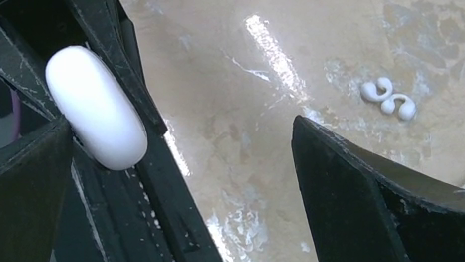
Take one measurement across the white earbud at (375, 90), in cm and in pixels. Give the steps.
True size ≈ 2.8 cm
Edges: (363, 95), (393, 85)
Size in pixels = sqrt((393 - 363)^2 + (95 - 85)^2) = 32 px
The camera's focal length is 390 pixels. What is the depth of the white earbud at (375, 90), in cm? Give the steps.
Distance = focal length * true size / size in pixels = 390 * 2.8 / 32 = 34.1 cm
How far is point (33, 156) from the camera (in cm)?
10.7
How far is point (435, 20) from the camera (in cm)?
37.8
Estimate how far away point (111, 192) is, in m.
0.40
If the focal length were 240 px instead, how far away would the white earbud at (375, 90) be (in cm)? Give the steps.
Distance = focal length * true size / size in pixels = 240 * 2.8 / 32 = 21.0 cm
